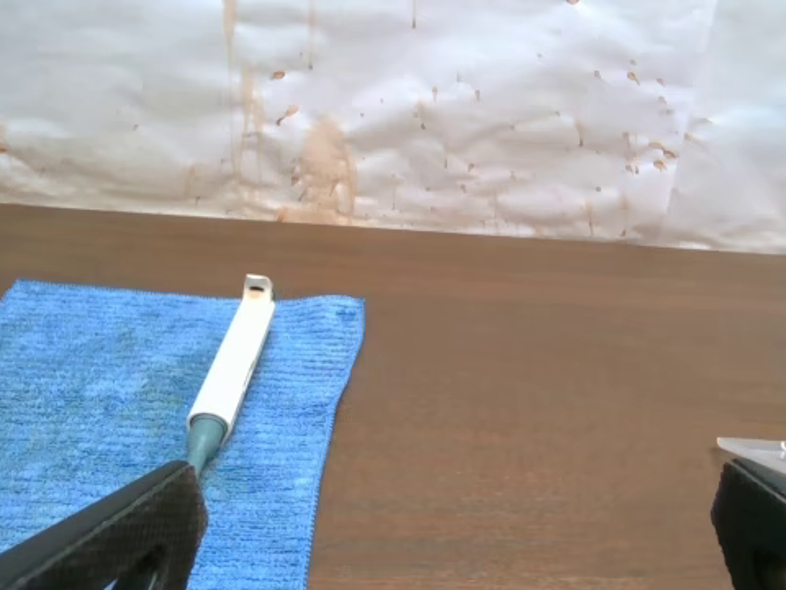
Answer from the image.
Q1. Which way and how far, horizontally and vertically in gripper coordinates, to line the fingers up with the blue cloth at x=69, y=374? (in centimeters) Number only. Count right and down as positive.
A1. [-27.1, 13.3]

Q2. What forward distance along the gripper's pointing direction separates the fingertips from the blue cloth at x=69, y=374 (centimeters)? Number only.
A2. 20.9

